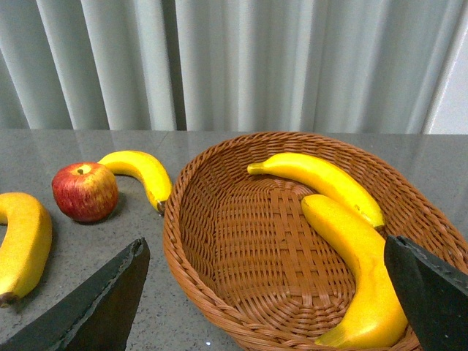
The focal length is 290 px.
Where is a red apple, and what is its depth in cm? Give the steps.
Position in the image: (85, 190)
Edges: (79, 163), (91, 222)
Span in the image = sqrt((91 - 79)^2 + (222 - 163)^2) = 60 px
Real span ≈ 7.4 cm
Distance from the camera = focal length * real span / span in the image = 290 * 7.4 / 60 = 35.8 cm
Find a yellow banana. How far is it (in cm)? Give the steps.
Position in the image: (312, 171)
Edges: (268, 158), (378, 205)
Span in the image = sqrt((378 - 268)^2 + (205 - 158)^2) = 120 px
Real span ≈ 15.7 cm
Distance from the camera = focal length * real span / span in the image = 290 * 15.7 / 120 = 37.9 cm
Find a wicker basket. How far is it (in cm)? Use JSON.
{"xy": [265, 279], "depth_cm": 27.2}
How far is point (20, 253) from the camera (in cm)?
27.1
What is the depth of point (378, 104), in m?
0.629
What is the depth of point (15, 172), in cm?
47.7
